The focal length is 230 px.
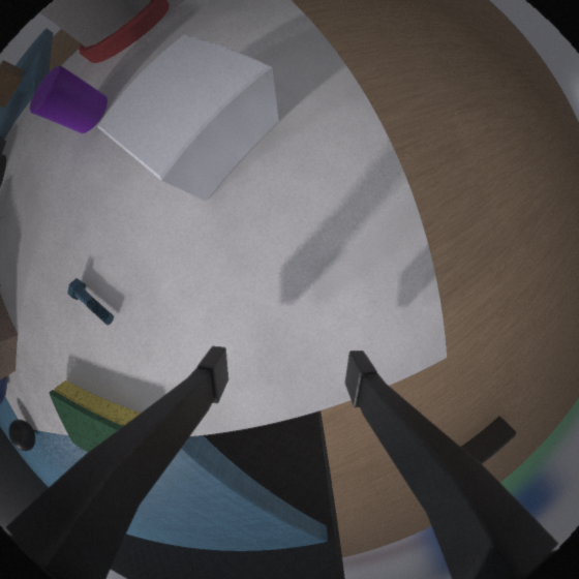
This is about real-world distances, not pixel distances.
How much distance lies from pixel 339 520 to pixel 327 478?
232.4 centimetres

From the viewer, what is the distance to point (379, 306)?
11.4cm

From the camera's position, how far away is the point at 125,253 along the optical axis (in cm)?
11.0

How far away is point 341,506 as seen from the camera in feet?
4.502

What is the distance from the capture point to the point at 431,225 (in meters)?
0.953

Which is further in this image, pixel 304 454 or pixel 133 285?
pixel 304 454

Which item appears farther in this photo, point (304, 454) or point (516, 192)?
point (516, 192)

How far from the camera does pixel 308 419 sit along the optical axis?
1.537 feet

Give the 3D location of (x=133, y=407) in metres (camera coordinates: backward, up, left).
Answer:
(-0.131, -0.089, 0.117)

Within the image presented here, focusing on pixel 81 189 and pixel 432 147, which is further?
pixel 432 147

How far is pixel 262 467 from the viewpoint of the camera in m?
0.382

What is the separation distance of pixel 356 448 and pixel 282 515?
1368 mm

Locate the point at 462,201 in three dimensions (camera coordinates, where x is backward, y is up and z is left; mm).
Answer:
(-921, 465, -910)

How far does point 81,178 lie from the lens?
100mm

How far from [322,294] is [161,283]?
0.086 meters

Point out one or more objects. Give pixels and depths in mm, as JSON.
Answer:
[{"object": "bolt", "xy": [81, 294], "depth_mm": 106}, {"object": "sponge", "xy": [88, 415], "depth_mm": 107}, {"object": "block", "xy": [194, 114], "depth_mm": 57}]

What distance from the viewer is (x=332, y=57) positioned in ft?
0.284

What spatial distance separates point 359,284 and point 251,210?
6.4cm
